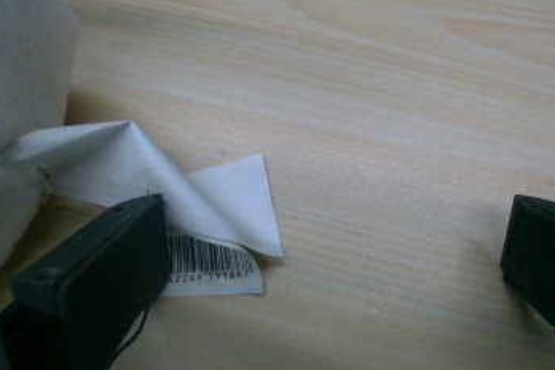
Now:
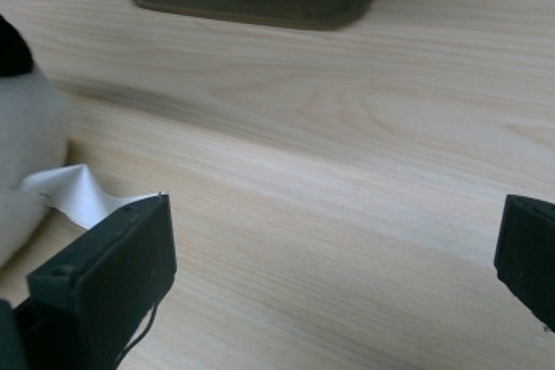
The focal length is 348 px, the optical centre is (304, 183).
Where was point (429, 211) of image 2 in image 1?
[149, 55]
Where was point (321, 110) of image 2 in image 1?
out of view
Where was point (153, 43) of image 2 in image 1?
out of view
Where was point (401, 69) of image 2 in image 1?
out of view
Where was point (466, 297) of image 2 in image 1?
[164, 127]
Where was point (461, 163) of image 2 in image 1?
[194, 13]
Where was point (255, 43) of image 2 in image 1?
out of view
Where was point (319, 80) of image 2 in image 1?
out of view
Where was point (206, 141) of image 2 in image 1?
out of view
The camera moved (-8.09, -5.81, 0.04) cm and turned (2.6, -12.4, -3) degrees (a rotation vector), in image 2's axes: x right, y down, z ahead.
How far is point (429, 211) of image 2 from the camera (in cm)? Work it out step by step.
Match in image 1: (149, 55)
Lens distortion: small
Without the rotation = (149, 55) rotated by (-2.6, 12.4, 3) degrees = (240, 75)
Shift in x = 240 − 429 = -189 px
Pixels from centre = 240 − 304 = -64 px
Depth = (focal length × move right − pixels from centre × move ahead) / shift = (348 × (-8.09) − (-64) × 0.04) / (-189) = (-2815.32 − (-2.56)) / (-189) = -2812.76 / (-189) = 14.9 cm
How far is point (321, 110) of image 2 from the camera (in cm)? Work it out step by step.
Match in image 1: out of view, so can't triangulate
Depth ≈ 18.4 cm
